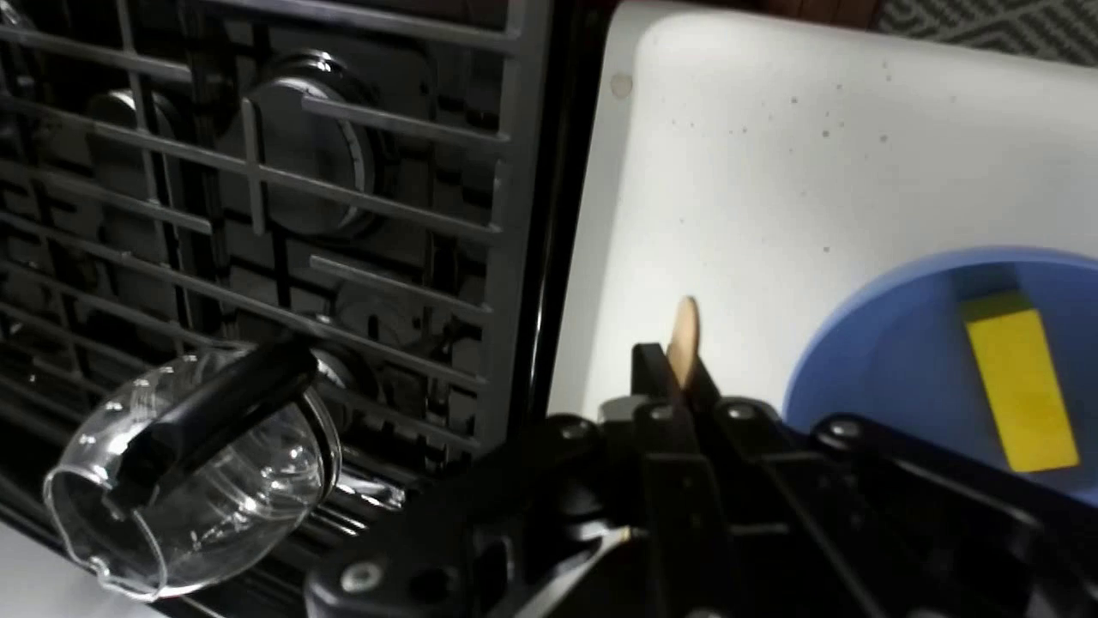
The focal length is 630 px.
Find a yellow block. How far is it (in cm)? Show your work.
Pixel: (1004, 327)
Opposite edges: (996, 296), (1044, 469)
Apparent size = sqrt((1044 - 996)**2 + (469 - 296)**2) = 180 px
Physical size ~ 8.5 cm
Depth = focal length * physical size / apparent size = 630 * 8.5 / 180 = 29.8 cm
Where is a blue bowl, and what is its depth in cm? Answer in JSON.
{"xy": [886, 370], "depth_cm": 33.8}
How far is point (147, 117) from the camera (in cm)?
44.1
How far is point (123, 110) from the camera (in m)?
0.486
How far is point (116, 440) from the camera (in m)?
0.385
